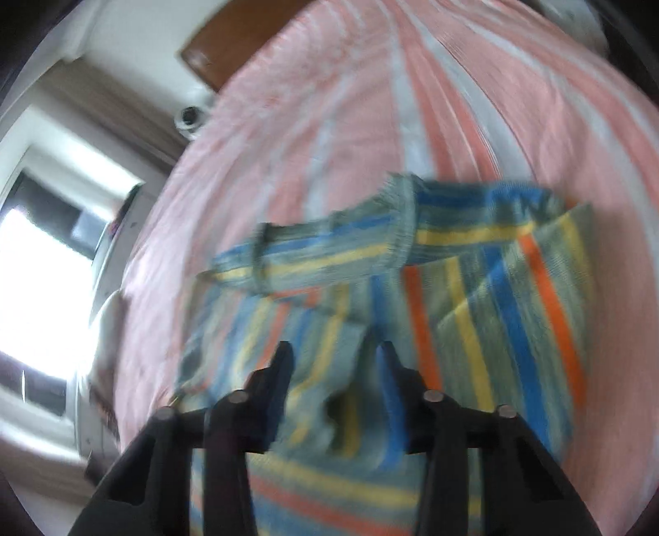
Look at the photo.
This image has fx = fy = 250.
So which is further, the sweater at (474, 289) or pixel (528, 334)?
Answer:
The sweater at (474, 289) is further.
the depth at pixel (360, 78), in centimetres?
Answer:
32.4 cm from the camera.
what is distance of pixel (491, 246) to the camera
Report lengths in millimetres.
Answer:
It's about 129 mm away.
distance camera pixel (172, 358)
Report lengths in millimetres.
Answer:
It's about 284 mm away.
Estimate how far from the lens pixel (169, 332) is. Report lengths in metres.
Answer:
About 0.313 m from the camera.
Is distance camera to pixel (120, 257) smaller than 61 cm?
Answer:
no
